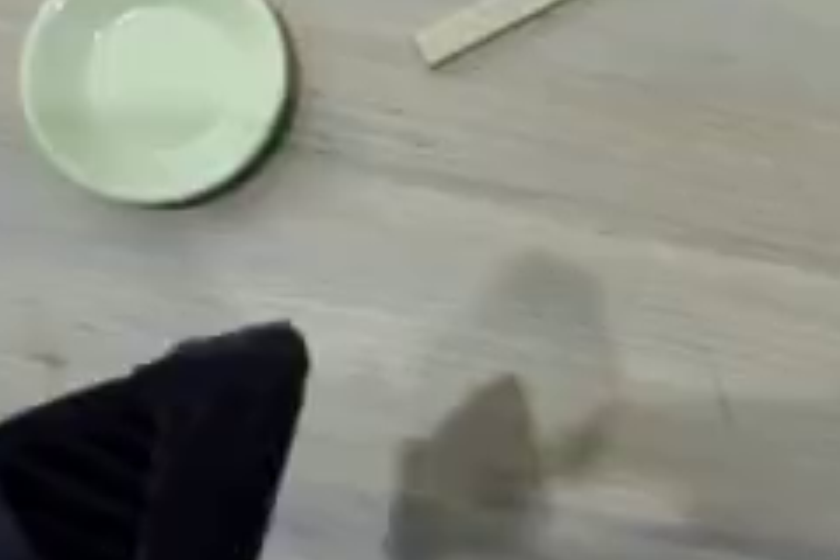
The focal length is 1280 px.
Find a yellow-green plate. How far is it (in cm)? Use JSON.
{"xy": [155, 68], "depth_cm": 39.3}
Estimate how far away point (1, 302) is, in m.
0.386
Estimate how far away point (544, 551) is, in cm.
38.0
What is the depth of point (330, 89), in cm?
39.7
